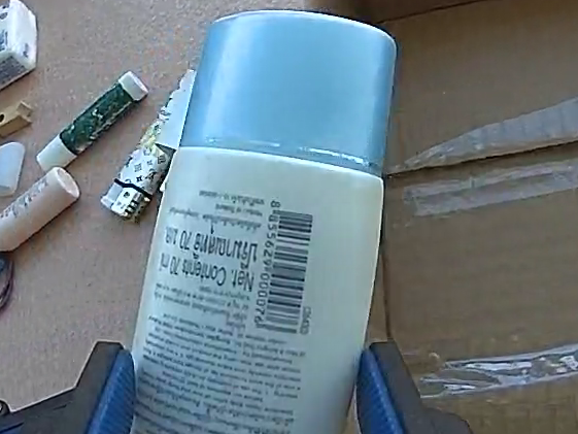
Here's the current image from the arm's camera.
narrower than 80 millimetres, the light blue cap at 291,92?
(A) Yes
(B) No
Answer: A
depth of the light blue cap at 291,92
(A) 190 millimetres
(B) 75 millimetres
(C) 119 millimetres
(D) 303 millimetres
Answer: C
